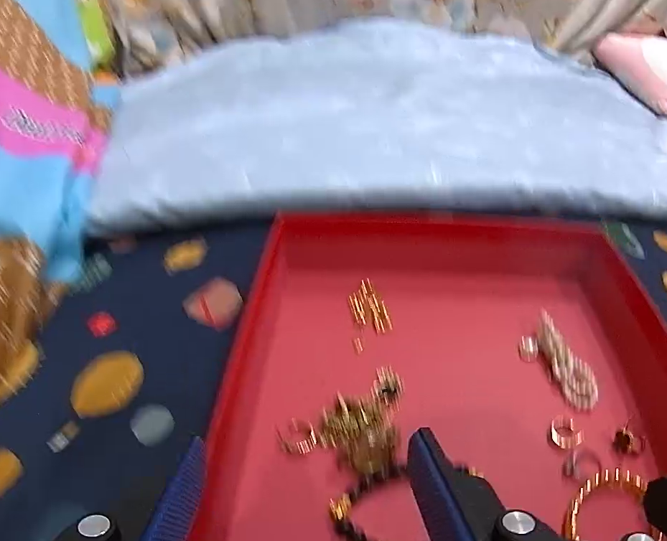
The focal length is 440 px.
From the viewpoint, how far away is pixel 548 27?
96.4 centimetres

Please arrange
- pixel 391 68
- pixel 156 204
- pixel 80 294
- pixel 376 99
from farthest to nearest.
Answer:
pixel 391 68 > pixel 376 99 > pixel 156 204 > pixel 80 294

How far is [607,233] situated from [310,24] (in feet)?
2.99

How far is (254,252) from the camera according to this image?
357mm

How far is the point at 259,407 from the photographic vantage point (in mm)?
229

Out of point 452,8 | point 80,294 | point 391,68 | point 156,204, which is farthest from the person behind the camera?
point 452,8

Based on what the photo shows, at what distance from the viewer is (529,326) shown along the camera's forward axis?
0.28m

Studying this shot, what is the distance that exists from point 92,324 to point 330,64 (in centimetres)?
72.7

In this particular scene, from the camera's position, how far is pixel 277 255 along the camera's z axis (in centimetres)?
29.3

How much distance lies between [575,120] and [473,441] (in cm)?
60.6

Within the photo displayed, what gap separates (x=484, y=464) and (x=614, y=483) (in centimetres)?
7.6

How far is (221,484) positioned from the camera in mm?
176

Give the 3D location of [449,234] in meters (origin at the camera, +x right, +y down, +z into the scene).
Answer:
(0.082, -0.026, 0.308)

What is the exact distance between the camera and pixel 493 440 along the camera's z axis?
0.21m

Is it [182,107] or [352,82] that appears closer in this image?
[182,107]

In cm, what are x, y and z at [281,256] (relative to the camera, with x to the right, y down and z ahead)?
(-3.6, -1.0, 30.4)

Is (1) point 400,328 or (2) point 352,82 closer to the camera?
(1) point 400,328

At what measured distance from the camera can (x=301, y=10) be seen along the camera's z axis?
973 millimetres

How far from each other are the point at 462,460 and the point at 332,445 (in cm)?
6.7

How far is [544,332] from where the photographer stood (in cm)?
25.8

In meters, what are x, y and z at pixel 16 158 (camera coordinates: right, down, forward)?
(-0.332, -0.131, 0.373)

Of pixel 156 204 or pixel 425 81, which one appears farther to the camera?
pixel 425 81

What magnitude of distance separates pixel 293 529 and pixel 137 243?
12.04 inches
